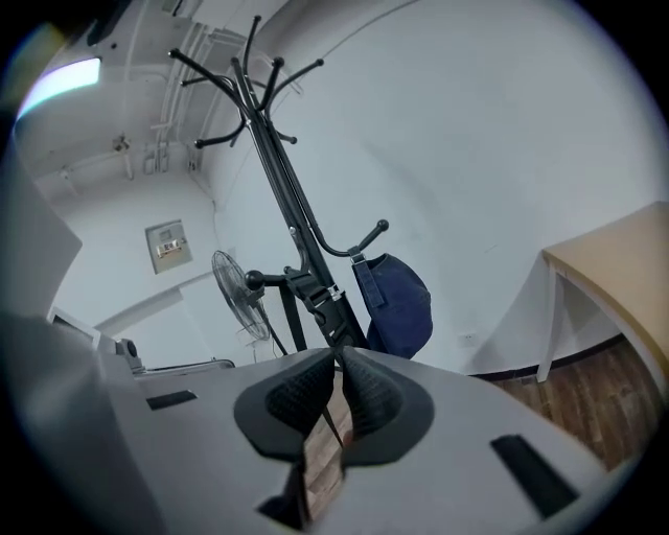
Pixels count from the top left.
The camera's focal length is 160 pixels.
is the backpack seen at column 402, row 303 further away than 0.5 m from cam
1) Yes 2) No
2)
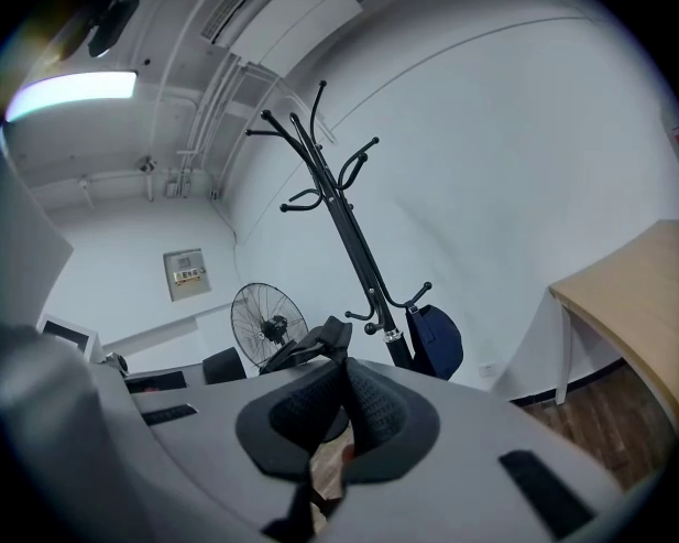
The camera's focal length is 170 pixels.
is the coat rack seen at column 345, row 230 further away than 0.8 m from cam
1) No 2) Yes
1)
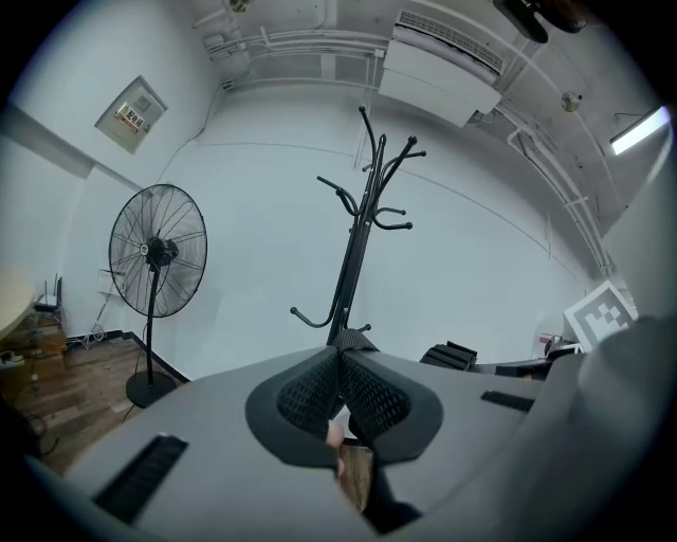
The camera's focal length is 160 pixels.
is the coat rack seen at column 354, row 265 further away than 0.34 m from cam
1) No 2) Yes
2)
